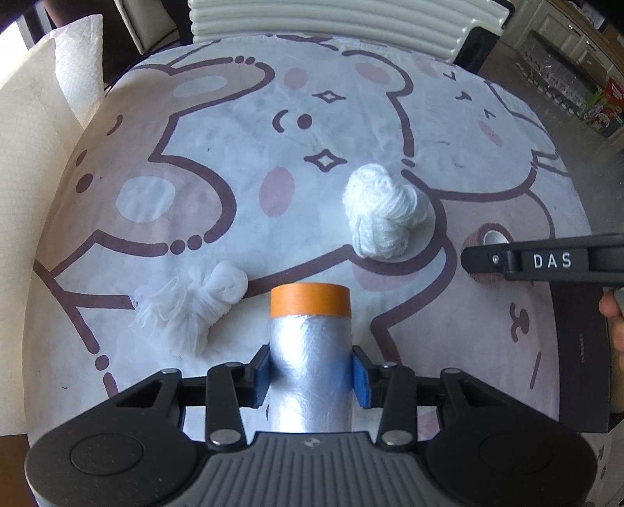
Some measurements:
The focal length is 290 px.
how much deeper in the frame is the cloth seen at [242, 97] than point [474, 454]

About 0.210 m.

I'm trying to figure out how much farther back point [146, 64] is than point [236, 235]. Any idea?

About 0.066 m.

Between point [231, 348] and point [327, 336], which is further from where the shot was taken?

Point [231, 348].

